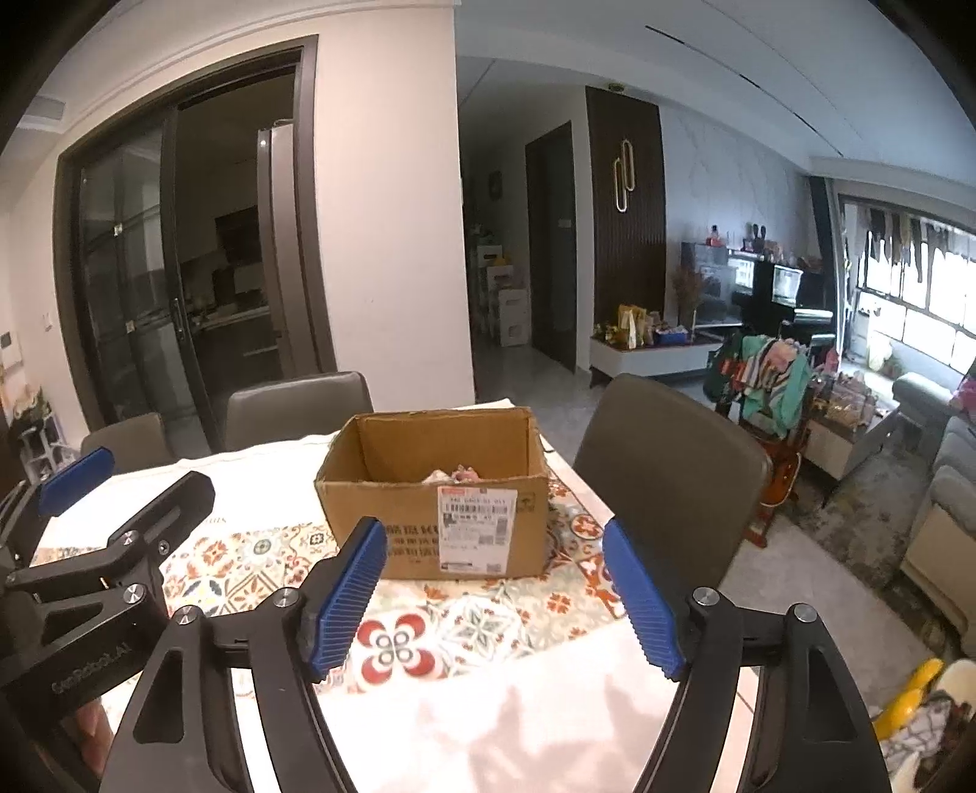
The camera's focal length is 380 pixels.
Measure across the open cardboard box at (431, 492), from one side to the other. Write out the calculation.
True size ≈ 20.1 cm
Edges: (430, 410), (433, 580)
Apparent size = √((433 - 430)² + (580 - 410)²) = 170 px
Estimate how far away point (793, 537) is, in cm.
116.3
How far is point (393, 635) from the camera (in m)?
0.326
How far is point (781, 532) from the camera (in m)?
1.204
